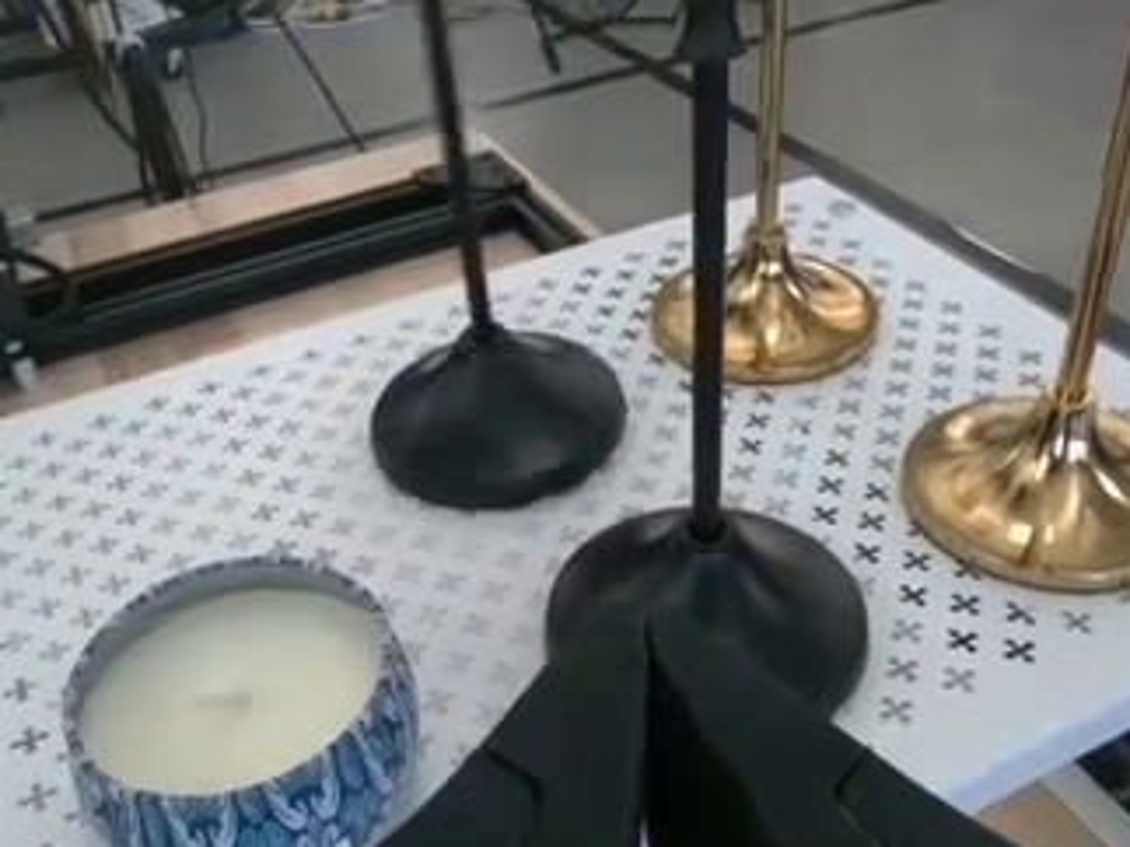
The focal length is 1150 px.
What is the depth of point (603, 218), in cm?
248.4
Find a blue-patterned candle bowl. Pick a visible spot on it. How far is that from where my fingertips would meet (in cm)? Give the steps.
Where the fingertips would meet: at (641, 655), depth ≈ 10.9 cm
Blue-patterned candle bowl: at (232, 838), depth ≈ 18.2 cm
Forward = object depth − fingertip depth = 18.2 − 10.9 = 7.3 cm
Right of the fingertips ≈ -5.8 cm
Down from the fingertips ≈ 4.2 cm
Straight-line distance = √(forward² + right² + down²) = √(7.3² + (-5.8)² + 4.2²) = 10.2 cm
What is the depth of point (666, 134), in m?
2.803
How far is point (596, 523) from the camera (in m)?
0.279
